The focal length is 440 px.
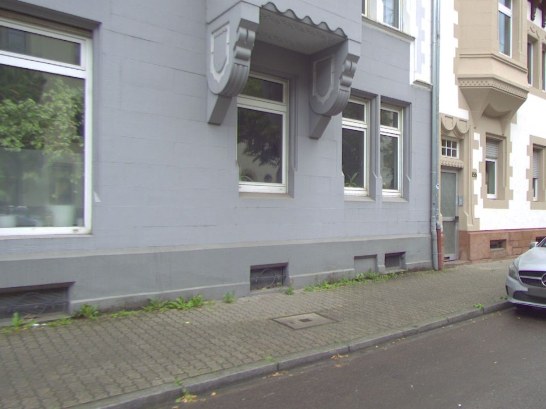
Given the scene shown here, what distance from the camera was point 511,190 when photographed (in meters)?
12.2

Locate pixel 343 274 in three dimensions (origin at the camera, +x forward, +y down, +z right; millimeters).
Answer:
(8299, 1280, 1352)

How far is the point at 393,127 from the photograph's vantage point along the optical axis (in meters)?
9.60

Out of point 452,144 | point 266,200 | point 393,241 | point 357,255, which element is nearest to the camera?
point 266,200

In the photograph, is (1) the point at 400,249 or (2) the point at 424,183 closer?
(1) the point at 400,249

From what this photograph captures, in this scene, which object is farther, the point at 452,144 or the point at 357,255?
the point at 452,144

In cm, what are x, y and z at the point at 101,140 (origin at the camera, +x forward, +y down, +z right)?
(599, -80, -220)

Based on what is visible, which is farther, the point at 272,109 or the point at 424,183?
the point at 424,183

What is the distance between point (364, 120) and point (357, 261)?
9.25ft

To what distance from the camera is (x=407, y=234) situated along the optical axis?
31.1 feet

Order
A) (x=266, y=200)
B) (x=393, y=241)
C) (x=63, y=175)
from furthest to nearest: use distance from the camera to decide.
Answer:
1. (x=393, y=241)
2. (x=266, y=200)
3. (x=63, y=175)

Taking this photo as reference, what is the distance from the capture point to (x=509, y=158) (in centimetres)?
1216

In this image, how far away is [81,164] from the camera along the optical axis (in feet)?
20.1

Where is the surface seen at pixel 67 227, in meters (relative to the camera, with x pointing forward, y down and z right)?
(5.98, 0.28, -2.61)

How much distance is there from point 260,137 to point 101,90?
3747 millimetres

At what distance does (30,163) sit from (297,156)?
400cm

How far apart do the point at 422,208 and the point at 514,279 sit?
3439 millimetres

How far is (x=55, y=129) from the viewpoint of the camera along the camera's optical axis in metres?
6.04

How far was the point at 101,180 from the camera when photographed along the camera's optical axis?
19.7ft

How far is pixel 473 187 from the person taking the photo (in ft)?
36.3

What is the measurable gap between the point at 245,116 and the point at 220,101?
3.11m

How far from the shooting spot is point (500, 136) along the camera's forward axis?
39.5ft

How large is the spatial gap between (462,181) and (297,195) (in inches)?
220
